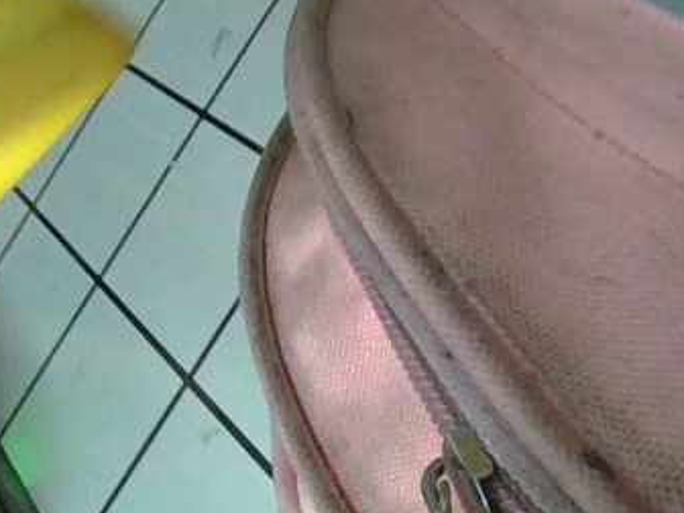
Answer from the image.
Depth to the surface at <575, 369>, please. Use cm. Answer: About 8.7cm
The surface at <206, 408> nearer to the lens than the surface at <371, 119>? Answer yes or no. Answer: No
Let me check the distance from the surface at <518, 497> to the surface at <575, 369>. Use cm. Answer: About 1.6cm
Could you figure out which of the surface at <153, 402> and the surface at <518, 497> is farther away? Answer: The surface at <153, 402>
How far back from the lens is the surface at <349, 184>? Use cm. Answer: About 10.5cm
